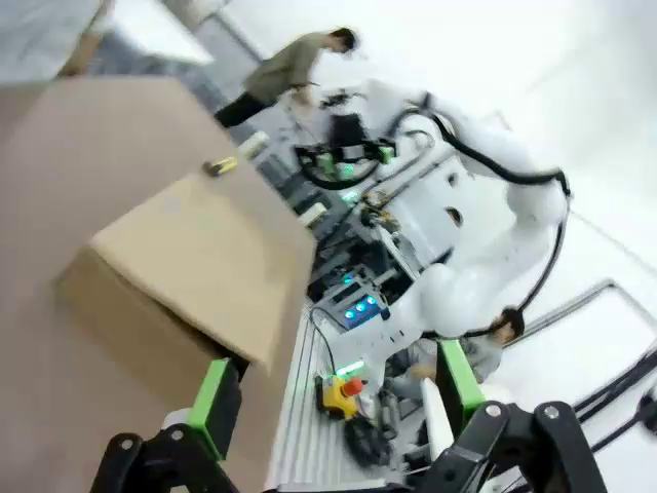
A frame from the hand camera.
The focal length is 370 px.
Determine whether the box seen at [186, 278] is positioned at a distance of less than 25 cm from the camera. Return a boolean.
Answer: False
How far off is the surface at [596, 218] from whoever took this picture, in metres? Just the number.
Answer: 2.988
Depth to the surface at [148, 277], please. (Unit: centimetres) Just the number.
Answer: 29.3
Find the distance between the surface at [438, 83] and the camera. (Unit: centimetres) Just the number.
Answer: 354.3
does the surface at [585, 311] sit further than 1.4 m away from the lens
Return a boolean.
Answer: True
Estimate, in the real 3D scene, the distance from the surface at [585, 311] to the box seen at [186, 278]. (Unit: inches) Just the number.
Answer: 118.8
